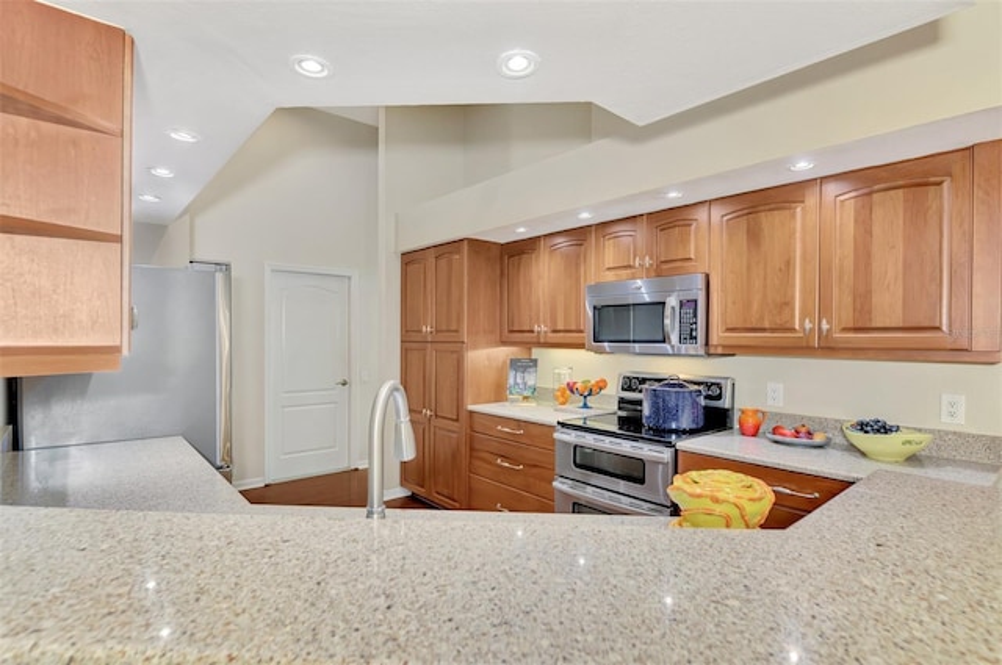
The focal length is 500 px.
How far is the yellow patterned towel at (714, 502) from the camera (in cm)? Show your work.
Edges: (668, 496), (775, 496)
True span ~ 21.7 cm
Span in the image = 775 - 668 = 107 px
Distance = focal length * true span / span in the image = 500 * 21.7 / 107 = 101.4 cm
